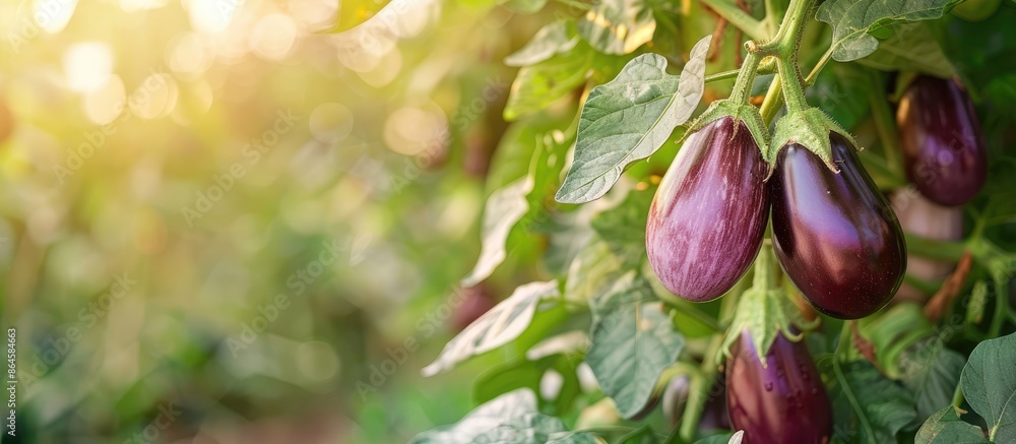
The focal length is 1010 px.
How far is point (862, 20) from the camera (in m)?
0.629
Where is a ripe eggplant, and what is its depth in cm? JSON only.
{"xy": [708, 212], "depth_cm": 59.9}
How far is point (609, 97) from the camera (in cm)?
63.1
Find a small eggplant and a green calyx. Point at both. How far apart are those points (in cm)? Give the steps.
Small eggplant: pixel (836, 233), depth ≈ 60.2 cm
Green calyx: pixel (765, 312), depth ≈ 76.1 cm
Offset across the image ≈ 6.1 cm
Depth offset = 76.1 - 60.2 = 15.9 cm
Total distance = √(offset across the image² + depth offset²) = √(6.1² + 15.9²) = 17.0 cm
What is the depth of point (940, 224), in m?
0.950
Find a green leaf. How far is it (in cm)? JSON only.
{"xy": [630, 121], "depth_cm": 61.9}
